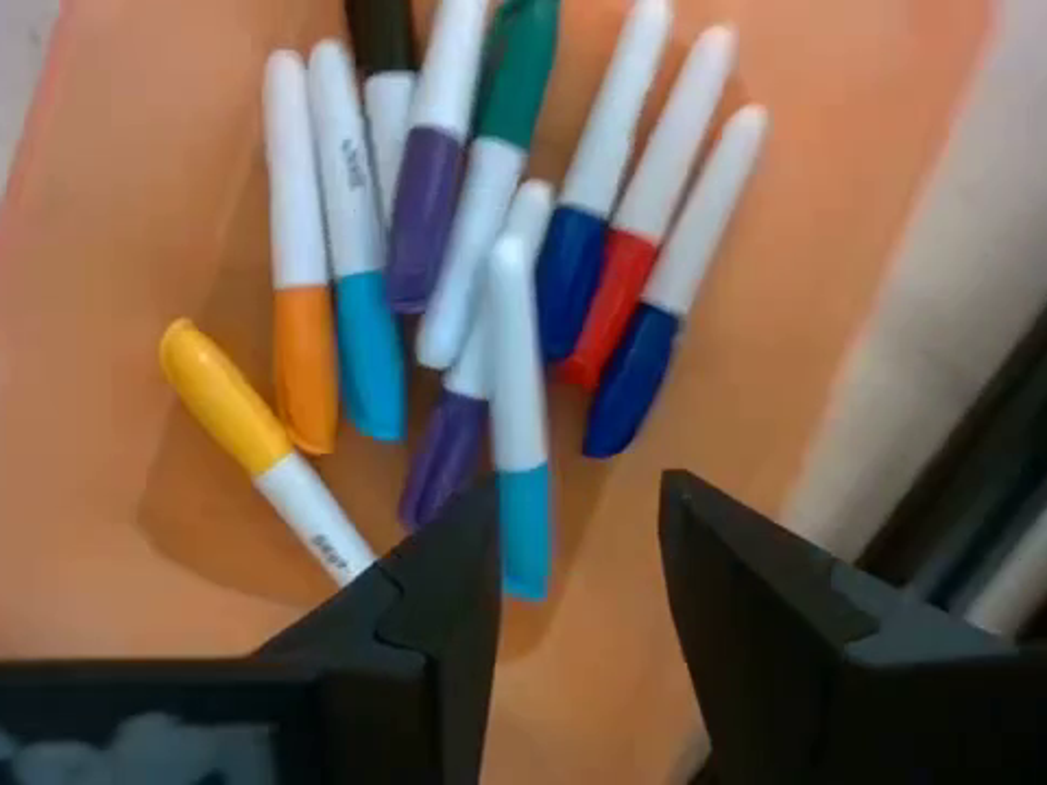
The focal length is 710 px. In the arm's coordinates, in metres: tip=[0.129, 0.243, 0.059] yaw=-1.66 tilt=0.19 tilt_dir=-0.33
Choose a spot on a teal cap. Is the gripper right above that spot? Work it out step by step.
Teal cap: pixel (522, 40)
Going straight down, the gripper lands at: (558, 420)
Offset right in the image ≈ -0.010 m
Offset up in the image ≈ 0.084 m
Image right, in the arm's axes = (cos(yaw), sin(yaw)) = (cos(-1.66), sin(-1.66)) = (-0.089, -0.996)
Image up, in the arm's axes = (-sin(yaw), cos(yaw)) = (0.996, -0.089)
Move = offset right × image right + offset up × image up = -0.010 × (-0.089, -0.996) + 0.084 × (0.996, -0.089) = (0.085, 0.002) m
Target = tip + move = (0.129, 0.243) + (0.085, 0.002) = (0.214, 0.245) m
Distance to move = √(0.085² + 0.002²) = 0.085 m
Lined up (within 0.02 m)? 0.085 ≥ 0.02, so no
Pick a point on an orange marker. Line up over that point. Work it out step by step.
Orange marker: pixel (304, 336)
Going straight down, the gripper lands at: (558, 420)
Offset right in the image ≈ -0.058 m
Offset up in the image ≈ 0.022 m
Image right, in the arm's axes = (cos(yaw), sin(yaw)) = (cos(-1.66), sin(-1.66)) = (-0.089, -0.996)
Image up, in the arm's axes = (-sin(yaw), cos(yaw)) = (0.996, -0.089)
Move = offset right × image right + offset up × image up = -0.058 × (-0.089, -0.996) + 0.022 × (0.996, -0.089) = (0.027, 0.056) m
Target = tip + move = (0.129, 0.243) + (0.027, 0.056) = (0.156, 0.299) m
Distance to move = √(0.027² + 0.056²) = 0.062 m
Lined up to begin with (within 0.02 m)? 0.062 ≥ 0.02, so no
